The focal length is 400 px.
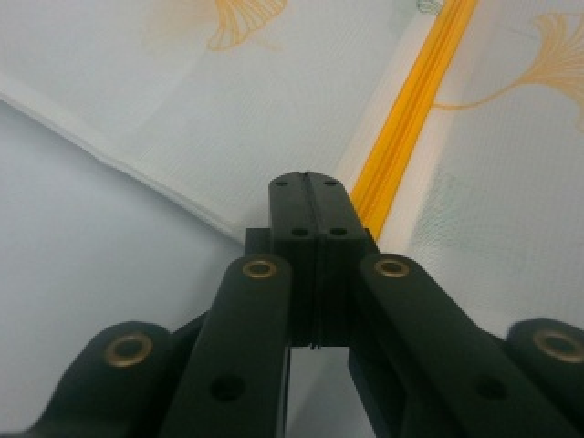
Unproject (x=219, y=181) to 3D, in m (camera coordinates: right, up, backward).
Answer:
(-0.023, 0.012, -0.126)

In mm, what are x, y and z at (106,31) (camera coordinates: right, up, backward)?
(-73, 73, -152)

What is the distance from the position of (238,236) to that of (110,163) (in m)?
0.05

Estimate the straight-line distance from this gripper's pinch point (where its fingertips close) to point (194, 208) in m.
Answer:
0.03

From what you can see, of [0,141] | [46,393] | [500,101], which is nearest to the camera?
[46,393]

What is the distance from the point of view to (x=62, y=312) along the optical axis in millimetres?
103

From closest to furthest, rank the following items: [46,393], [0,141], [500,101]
[46,393] → [0,141] → [500,101]

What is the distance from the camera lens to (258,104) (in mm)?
143

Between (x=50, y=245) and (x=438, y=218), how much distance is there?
0.12 m

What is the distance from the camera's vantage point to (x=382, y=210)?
0.380ft

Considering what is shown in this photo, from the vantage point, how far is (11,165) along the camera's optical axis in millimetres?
123

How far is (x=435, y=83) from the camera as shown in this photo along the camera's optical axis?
152mm

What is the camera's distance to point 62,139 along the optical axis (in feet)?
0.42

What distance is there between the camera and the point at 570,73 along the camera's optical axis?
159mm

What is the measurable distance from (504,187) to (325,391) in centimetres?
8.8

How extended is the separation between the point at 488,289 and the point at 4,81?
0.17 meters

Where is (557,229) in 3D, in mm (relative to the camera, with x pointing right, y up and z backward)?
(83, -3, -127)

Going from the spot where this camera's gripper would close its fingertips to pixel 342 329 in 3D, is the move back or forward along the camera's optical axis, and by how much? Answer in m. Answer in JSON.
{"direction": "back", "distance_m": 0.032}

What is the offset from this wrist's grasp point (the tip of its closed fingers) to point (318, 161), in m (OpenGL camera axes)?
(0.008, 0.014, -0.022)

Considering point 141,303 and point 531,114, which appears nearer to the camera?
point 141,303

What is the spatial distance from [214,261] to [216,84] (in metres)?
0.07

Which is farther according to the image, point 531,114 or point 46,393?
point 531,114

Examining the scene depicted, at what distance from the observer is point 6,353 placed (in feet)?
0.32

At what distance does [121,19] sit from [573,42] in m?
0.19

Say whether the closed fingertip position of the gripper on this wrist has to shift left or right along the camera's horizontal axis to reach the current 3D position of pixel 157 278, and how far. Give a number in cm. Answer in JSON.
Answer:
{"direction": "left", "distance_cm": 3.8}

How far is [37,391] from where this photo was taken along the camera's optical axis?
0.09 metres

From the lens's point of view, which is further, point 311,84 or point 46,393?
point 311,84
